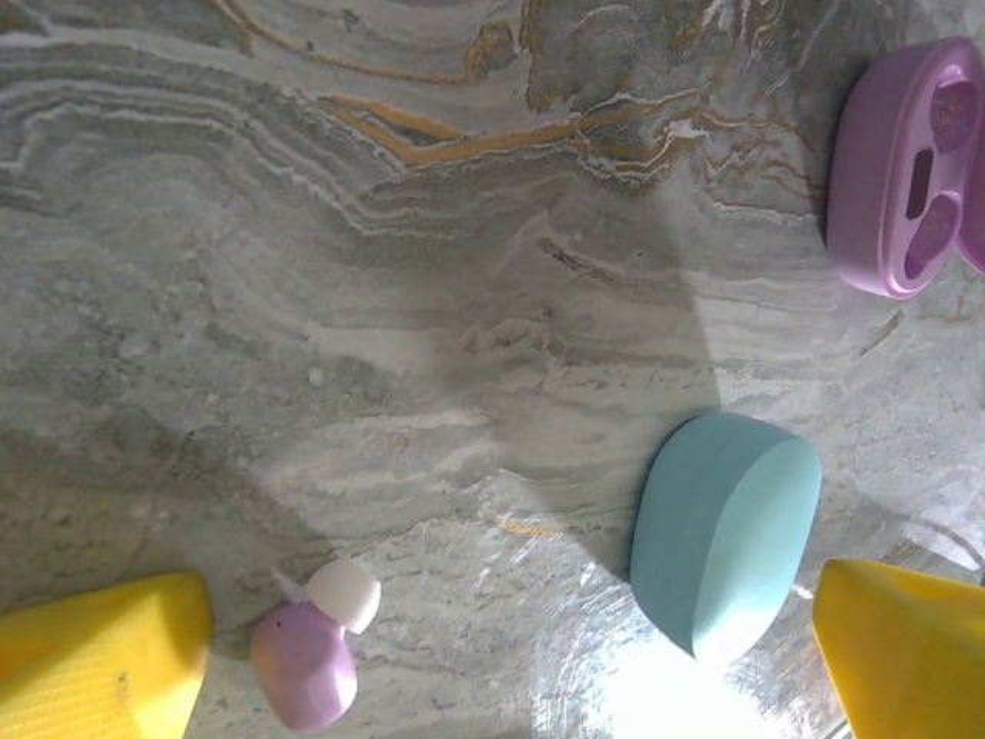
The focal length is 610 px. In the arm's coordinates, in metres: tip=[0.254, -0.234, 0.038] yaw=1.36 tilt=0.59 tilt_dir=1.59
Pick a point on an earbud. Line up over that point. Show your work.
Earbud: pixel (302, 661)
Where the gripper would land: (433, 520)
Offset right in the image ≈ -0.028 m
Offset up in the image ≈ -0.011 m
Image right, in the arm's axes = (cos(yaw), sin(yaw)) = (cos(1.36), sin(1.36)) = (0.209, 0.978)
Image up, in the arm's axes = (-sin(yaw), cos(yaw)) = (-0.978, 0.209)
Move = offset right × image right + offset up × image up = -0.028 × (0.209, 0.978) + (-0.011) × (-0.978, 0.209) = (0.005, -0.030) m
Goal = tip + move = (0.254, -0.234) + (0.005, -0.030) = (0.259, -0.264) m
Length of the move = √(0.005² + (-0.030)²) = 0.030 m
Lined up already (within 0.02 m)? 0.030 ≥ 0.02, so no
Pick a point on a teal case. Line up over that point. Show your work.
Teal case: pixel (733, 484)
Where the gripper would land: (433, 520)
Offset right in the image ≈ 0.058 m
Offset up in the image ≈ 0.001 m
Image right, in the arm's axes = (cos(yaw), sin(yaw)) = (cos(1.36), sin(1.36)) = (0.209, 0.978)
Image up, in the arm's axes = (-sin(yaw), cos(yaw)) = (-0.978, 0.209)
Move = offset right × image right + offset up × image up = 0.058 × (0.209, 0.978) + 0.001 × (-0.978, 0.209) = (0.011, 0.057) m
Goal = tip + move = (0.254, -0.234) + (0.011, 0.057) = (0.265, -0.177) m
Length of the move = √(0.011² + 0.057²) = 0.058 m
Lined up already (within 0.02 m)? 0.058 ≥ 0.02, so no
